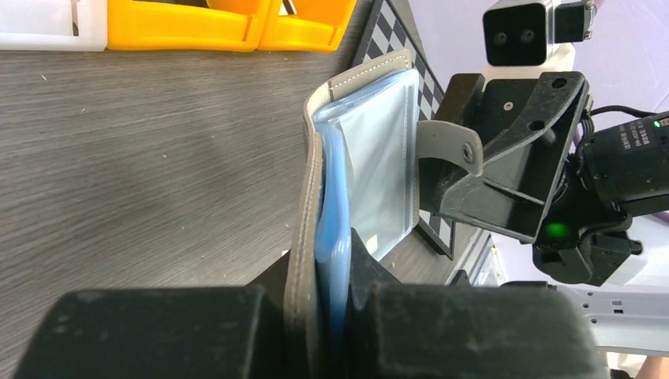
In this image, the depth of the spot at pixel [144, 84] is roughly 24.3 cm.
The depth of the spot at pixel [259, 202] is 30.0 cm.
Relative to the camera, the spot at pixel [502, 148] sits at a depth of 17.6 cm.
